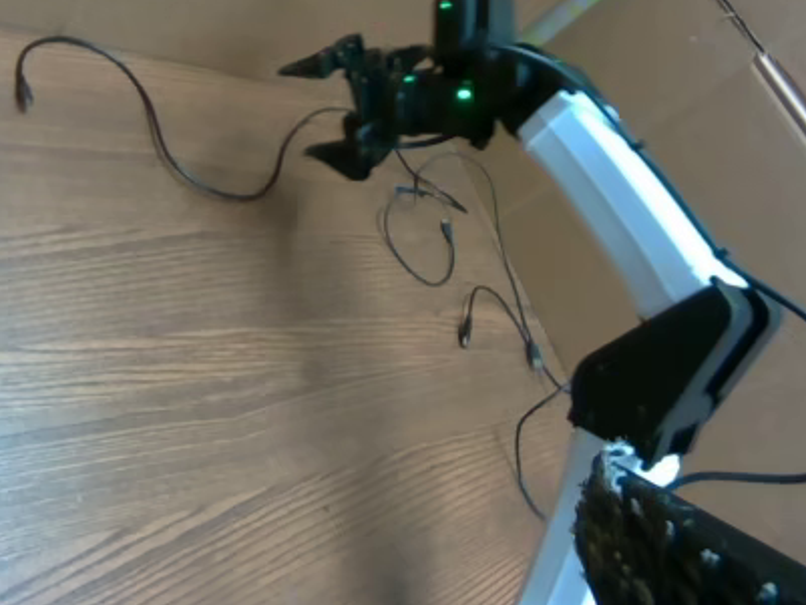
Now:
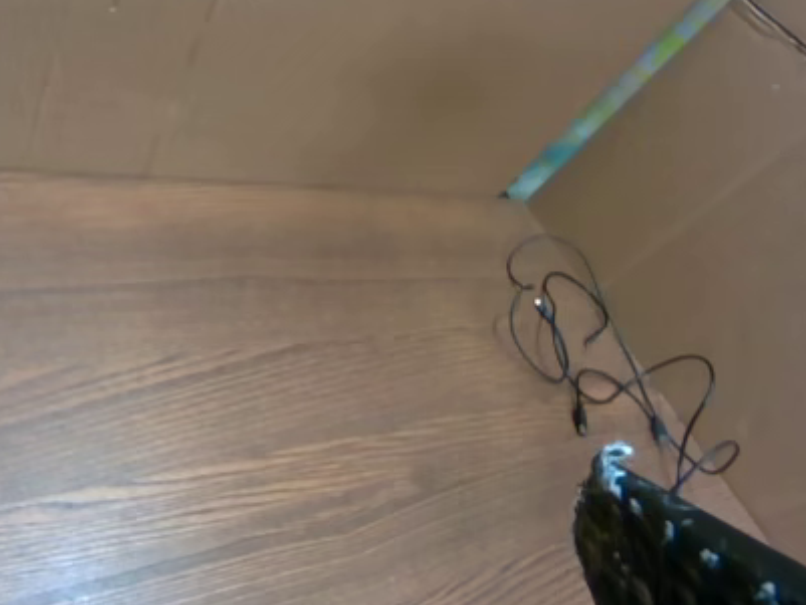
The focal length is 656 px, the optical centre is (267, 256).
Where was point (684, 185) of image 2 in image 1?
hidden
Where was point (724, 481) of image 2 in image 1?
hidden
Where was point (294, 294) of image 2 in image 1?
[206, 180]
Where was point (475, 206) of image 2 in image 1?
hidden
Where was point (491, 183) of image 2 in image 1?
hidden
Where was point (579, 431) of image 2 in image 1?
[462, 343]
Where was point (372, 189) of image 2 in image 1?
[298, 87]
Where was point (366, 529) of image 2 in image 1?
[252, 414]
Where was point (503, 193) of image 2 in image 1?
hidden
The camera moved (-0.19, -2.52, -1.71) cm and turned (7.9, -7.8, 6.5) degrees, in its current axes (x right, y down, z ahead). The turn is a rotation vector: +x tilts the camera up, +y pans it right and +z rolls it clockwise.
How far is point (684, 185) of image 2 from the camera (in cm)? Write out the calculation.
In image 1: hidden, so can't triangulate
Depth by eye ≈ 97.2 cm
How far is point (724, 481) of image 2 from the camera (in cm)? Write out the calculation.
In image 1: hidden, so can't triangulate
Depth by eye ≈ 92.8 cm
